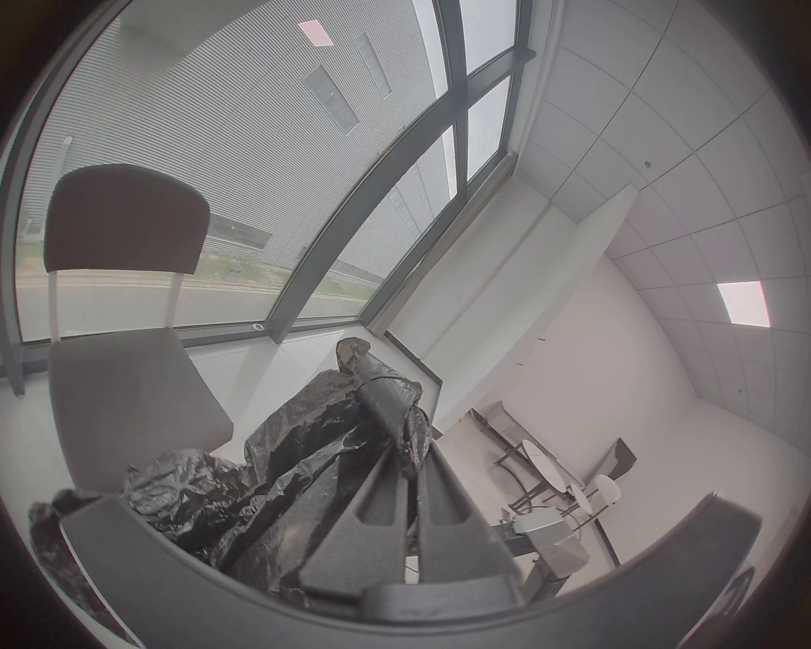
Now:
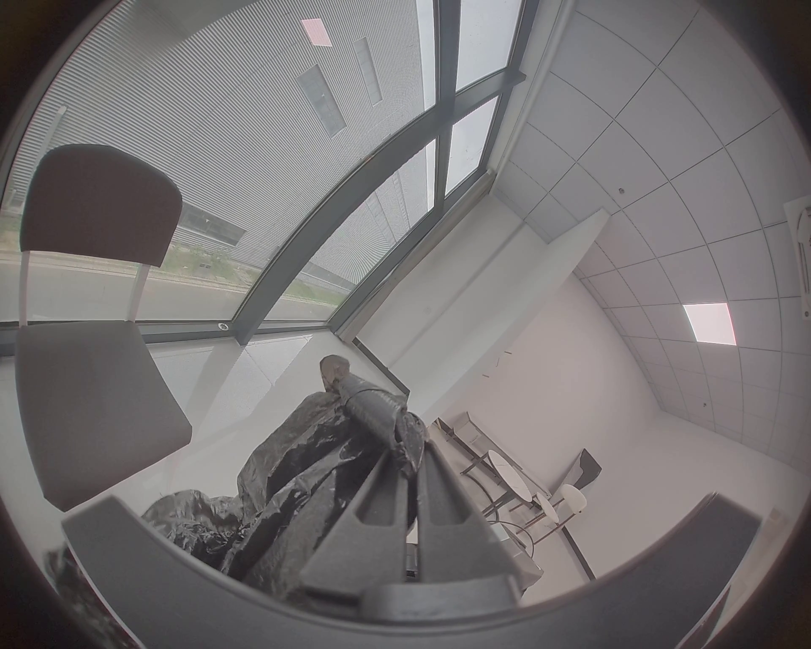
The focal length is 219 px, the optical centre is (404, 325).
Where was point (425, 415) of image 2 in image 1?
[459, 407]
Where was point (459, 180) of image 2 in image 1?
[480, 164]
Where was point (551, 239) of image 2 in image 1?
[580, 219]
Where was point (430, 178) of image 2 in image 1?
[450, 166]
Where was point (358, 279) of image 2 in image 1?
[386, 273]
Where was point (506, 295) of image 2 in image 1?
[537, 280]
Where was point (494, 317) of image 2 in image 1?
[526, 303]
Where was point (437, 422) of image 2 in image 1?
[471, 412]
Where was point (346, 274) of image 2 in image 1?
[373, 269]
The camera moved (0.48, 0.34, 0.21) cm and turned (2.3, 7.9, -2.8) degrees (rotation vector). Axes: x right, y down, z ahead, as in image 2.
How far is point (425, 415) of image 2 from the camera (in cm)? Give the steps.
In image 1: (459, 407)
Lens distortion: small
Without the rotation = (459, 407) rotated by (-2.3, -7.9, 2.8) degrees = (424, 417)
Shift in y = 417 − 415 = 2 px, too small to triangulate
Depth ≈ 171.7 cm
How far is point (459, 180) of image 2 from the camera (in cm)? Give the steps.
In image 1: (480, 164)
Lens distortion: too large to triangulate
Depth ≈ 238.9 cm
